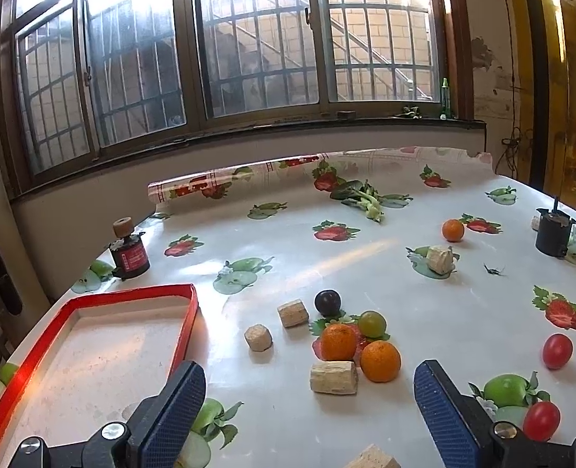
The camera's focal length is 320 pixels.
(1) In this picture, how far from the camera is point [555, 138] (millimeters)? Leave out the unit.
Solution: 1053
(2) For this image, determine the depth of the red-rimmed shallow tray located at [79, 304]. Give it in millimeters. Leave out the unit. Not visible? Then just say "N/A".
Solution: 378
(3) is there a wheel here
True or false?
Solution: false
